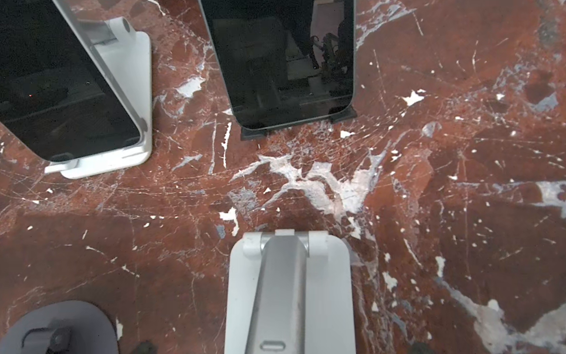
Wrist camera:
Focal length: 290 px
Query: Judging by depth only, is the point at <131, 116> nearer to the viewer than the point at <155, 100>? True or false?
Result: True
Query: For this image, determine the depth of the point at <82, 85>.
Result: 15.8 centimetres
Query: Distance from camera: which is greater, the point at <290, 287> or the point at <363, 166>?
Result: The point at <363, 166>
Query: quick check: the point at <346, 270> or the point at <72, 212> closer to cam?
Result: The point at <346, 270>
Query: What's the straight distance from the point at <82, 85> over to the point at <346, 270>?
Result: 16.8 centimetres
